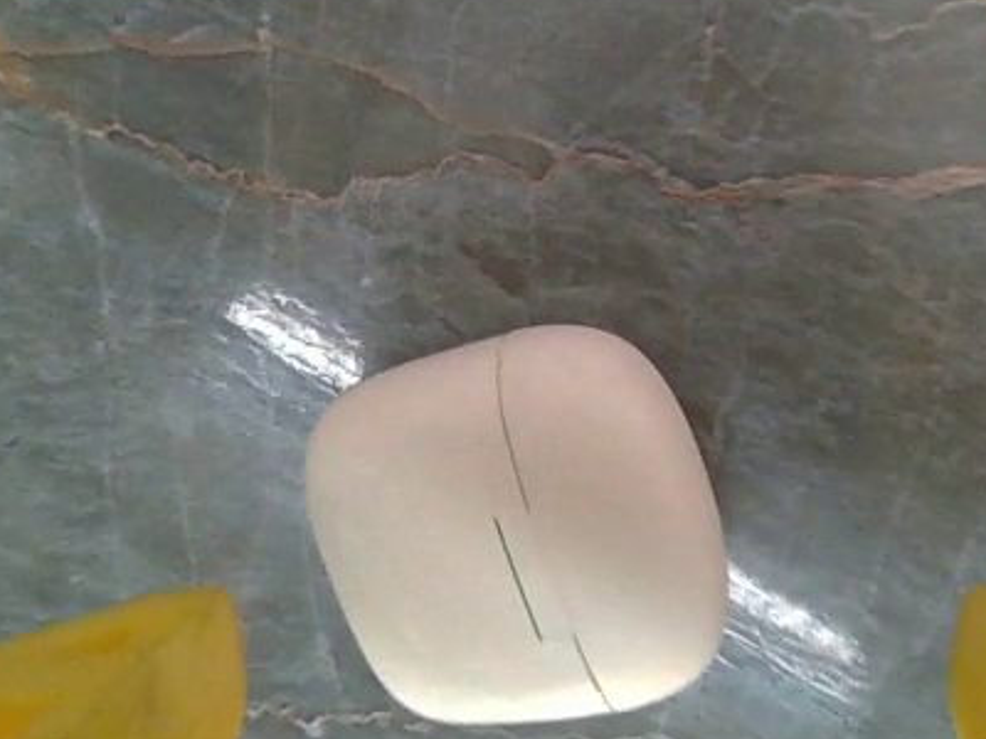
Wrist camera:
From the wrist camera view, how far is the white charging case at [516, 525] from the fingertips, in inches? Return JSON.

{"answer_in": 0.6}

